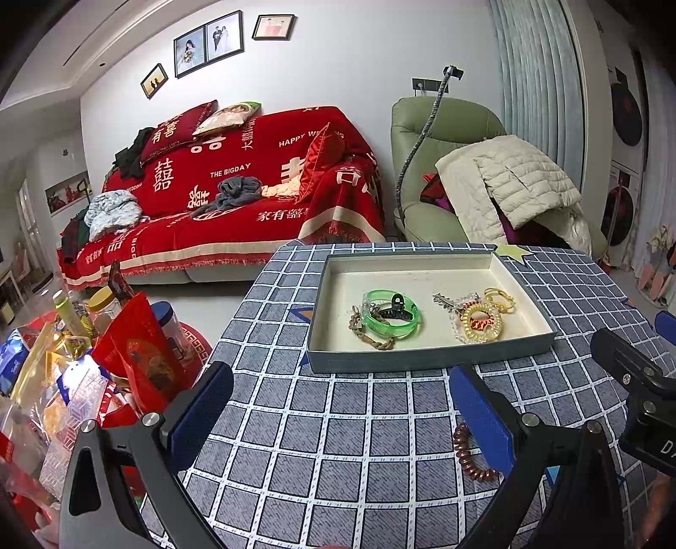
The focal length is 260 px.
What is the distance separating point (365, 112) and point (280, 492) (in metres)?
1.904

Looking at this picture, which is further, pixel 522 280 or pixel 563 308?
pixel 522 280

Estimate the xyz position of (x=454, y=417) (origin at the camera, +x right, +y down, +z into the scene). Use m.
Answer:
(0.106, 0.120, 0.206)

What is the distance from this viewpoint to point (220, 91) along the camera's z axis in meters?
1.420

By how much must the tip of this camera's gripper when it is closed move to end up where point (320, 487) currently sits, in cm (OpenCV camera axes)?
(-1.7, 12.4, 3.4)

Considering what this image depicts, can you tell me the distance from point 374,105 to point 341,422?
1848 millimetres

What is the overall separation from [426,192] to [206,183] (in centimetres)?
140.7

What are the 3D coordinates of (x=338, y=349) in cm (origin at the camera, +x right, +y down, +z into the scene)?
(-0.3, 6.9, 29.4)

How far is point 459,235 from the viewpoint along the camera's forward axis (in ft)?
2.267

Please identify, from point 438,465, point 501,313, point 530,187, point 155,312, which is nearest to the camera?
point 438,465

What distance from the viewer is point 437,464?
17.0 cm

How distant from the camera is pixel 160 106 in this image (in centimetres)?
144.1

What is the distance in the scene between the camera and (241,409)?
9.11 inches

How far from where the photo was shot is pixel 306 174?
3.673 feet

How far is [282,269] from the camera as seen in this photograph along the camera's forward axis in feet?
1.501

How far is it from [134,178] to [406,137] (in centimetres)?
211.2

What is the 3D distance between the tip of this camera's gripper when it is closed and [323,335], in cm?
18.1

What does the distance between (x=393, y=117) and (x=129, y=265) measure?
5.751 feet

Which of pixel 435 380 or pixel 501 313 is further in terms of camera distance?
pixel 501 313

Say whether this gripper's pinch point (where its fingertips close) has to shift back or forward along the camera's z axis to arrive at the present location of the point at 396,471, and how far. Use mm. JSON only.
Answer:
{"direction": "forward", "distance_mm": 42}

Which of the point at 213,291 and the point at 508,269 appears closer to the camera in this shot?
the point at 508,269

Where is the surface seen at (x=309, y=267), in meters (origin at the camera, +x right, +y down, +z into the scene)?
(-0.056, -0.039, 0.460)

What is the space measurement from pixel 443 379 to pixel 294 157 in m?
1.533

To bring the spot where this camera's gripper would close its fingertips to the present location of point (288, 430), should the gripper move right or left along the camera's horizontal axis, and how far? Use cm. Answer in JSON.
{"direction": "left", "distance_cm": 4.8}

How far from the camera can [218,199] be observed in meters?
1.256

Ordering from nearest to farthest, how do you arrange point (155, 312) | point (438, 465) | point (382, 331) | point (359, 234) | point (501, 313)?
point (438, 465)
point (382, 331)
point (501, 313)
point (155, 312)
point (359, 234)

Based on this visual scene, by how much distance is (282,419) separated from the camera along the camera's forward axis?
22.2 centimetres
